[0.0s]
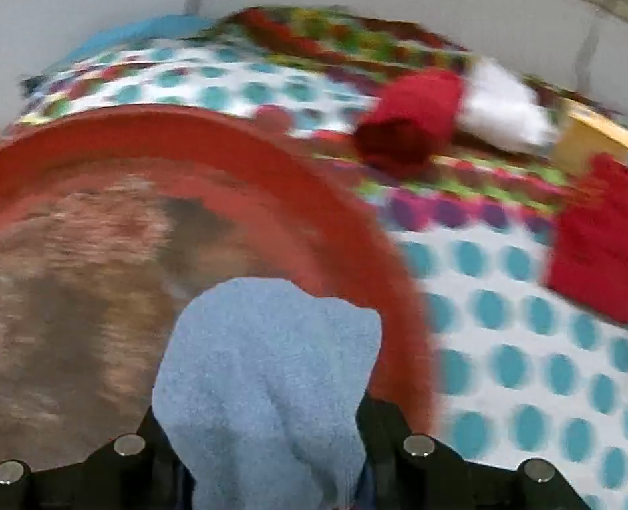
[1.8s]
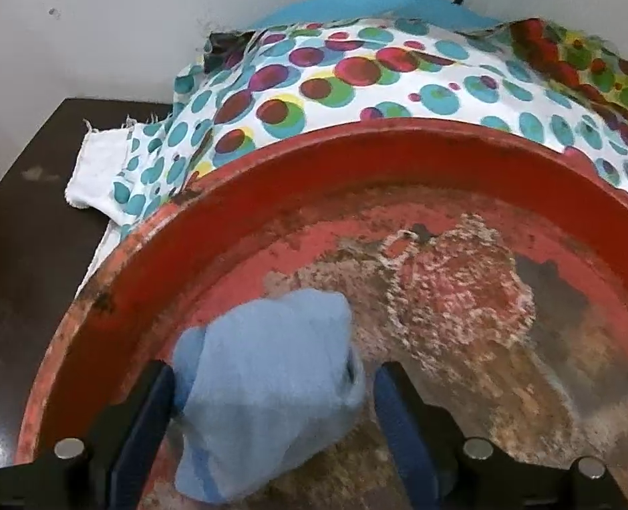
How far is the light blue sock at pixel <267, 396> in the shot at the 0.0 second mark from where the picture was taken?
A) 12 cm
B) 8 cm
B
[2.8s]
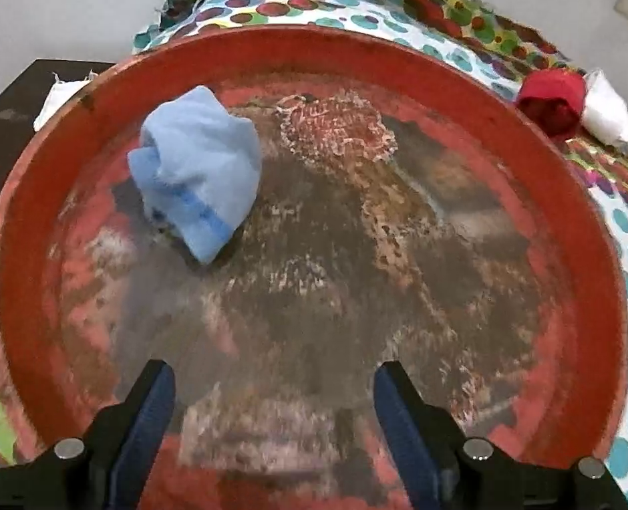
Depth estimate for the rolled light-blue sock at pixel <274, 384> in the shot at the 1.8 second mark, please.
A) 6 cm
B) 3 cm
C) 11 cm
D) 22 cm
C
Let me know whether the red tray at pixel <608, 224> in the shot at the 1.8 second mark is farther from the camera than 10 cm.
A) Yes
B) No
A
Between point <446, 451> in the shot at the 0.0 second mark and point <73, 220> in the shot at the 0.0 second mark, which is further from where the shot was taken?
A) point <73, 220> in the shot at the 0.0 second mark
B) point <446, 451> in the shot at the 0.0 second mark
A
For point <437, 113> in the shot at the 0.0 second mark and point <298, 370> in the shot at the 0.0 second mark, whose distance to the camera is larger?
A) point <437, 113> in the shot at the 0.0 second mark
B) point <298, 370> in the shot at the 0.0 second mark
A
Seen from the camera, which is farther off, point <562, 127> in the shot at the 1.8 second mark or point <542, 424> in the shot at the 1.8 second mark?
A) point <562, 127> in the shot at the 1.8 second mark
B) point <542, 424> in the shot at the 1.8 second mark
A
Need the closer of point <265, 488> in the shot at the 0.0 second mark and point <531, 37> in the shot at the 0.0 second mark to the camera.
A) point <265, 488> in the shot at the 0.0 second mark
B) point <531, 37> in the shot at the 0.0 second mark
A
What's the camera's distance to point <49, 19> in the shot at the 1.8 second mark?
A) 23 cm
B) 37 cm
B
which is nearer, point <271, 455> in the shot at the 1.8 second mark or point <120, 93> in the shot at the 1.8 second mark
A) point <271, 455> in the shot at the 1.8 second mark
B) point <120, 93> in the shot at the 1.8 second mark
A
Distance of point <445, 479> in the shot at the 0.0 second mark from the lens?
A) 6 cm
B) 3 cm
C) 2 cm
A
